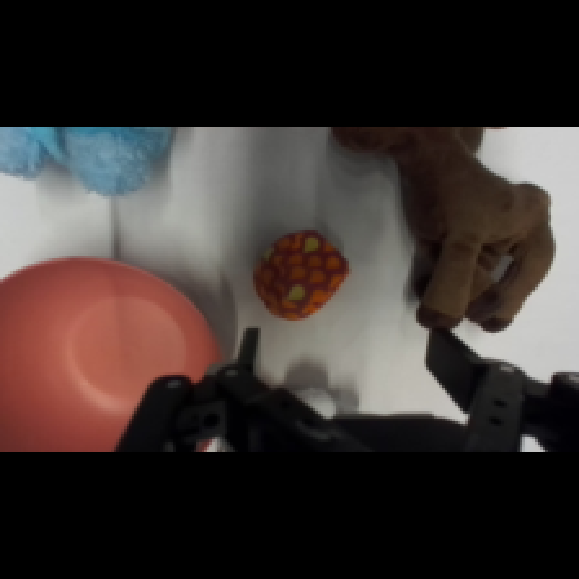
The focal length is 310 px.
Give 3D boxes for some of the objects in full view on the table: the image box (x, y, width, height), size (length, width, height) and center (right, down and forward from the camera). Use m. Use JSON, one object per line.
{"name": "brown plush toy", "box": [333, 127, 223, 204], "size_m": [0.195, 0.115, 0.060], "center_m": [0.128, -0.052, 0.241]}
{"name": "orange patterned ball", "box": [256, 230, 93, 91], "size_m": [0.065, 0.054, 0.051], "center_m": [0.006, -0.014, 0.243]}

